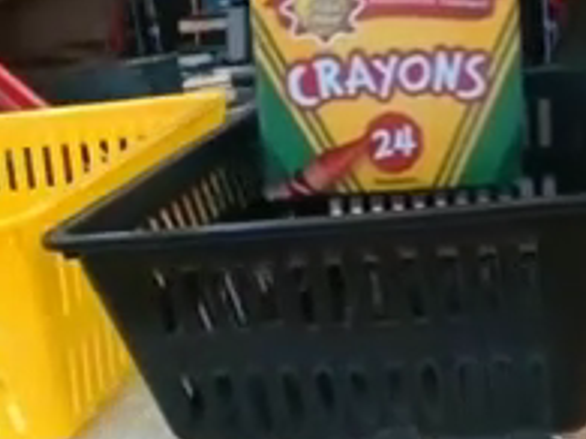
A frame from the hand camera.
Is it the case that the surface at column 181, row 431 is closer to the camera than the surface at column 43, row 184?
Yep
what depth is the surface at column 515, row 112 at
Report lengths in centimeters.
26.6 centimeters
Tell me the distance from the viewpoint to the surface at column 419, row 25. Report lengths in centimeters.
26.2 centimeters
Of the surface at column 148, row 217 and the surface at column 214, row 308, which one is farther from the camera?
The surface at column 148, row 217
